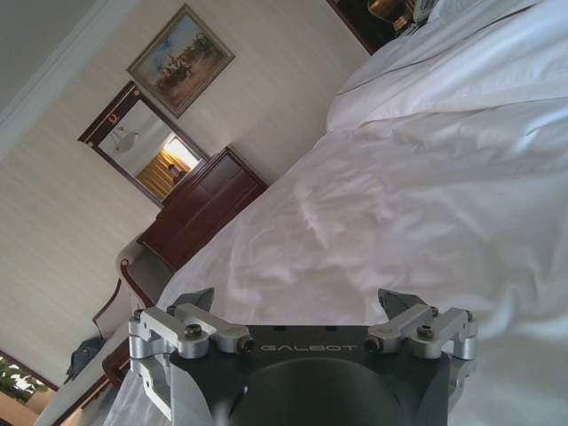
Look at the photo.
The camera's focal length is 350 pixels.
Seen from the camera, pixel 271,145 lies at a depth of 342.0 cm.
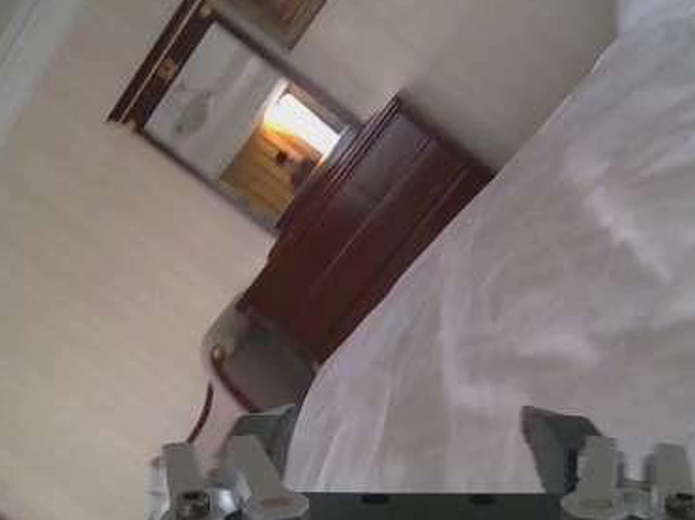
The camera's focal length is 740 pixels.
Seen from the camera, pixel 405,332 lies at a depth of 120.6 cm.
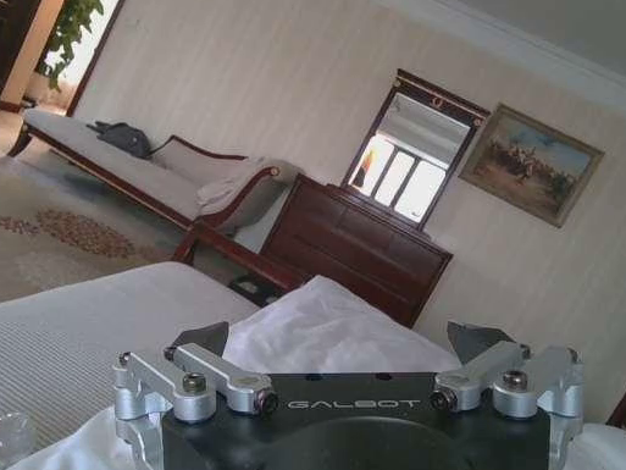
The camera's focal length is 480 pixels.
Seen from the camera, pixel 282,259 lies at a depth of 333.1 cm.
